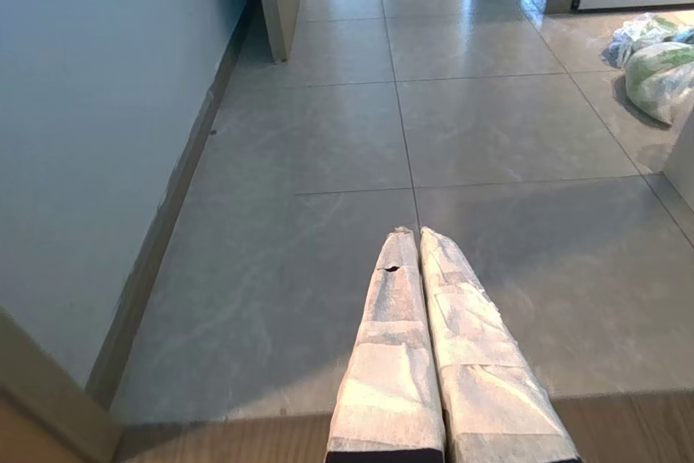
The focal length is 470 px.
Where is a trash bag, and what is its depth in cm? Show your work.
Position in the image: (670, 66)
Endpoints: (645, 112), (682, 43)
Size in the image = √((682 − 645)² + (112 − 43)²) = 78 px
Real size ≈ 24.7 cm
Depth = focal length × real size ÷ size in the image = 470 × 24.7 ÷ 78 = 148.8 cm
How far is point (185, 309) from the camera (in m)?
0.985
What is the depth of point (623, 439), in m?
0.768
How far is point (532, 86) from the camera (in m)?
1.596
